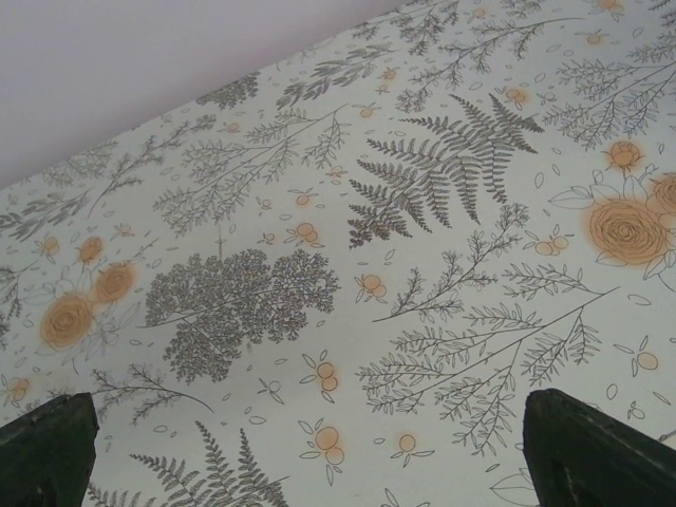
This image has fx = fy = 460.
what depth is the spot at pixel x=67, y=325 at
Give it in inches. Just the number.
11.8
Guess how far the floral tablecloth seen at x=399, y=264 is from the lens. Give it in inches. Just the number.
11.5
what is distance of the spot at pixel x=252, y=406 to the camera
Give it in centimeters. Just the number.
26.3
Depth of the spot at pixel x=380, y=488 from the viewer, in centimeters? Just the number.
23.6
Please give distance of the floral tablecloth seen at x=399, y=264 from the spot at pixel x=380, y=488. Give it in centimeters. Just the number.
12.8
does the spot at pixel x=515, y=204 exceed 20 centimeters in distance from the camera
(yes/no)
yes
